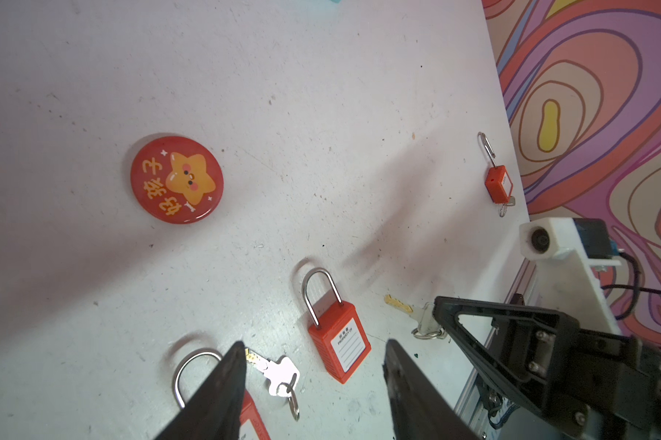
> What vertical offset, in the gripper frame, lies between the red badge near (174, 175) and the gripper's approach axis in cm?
4.3 up
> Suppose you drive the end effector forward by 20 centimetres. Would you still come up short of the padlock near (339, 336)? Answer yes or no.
no
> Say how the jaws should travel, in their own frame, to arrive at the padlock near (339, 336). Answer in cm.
2.0 right / 7.8 down / 7.2 forward
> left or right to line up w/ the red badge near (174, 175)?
left
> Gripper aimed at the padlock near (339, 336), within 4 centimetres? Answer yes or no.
no
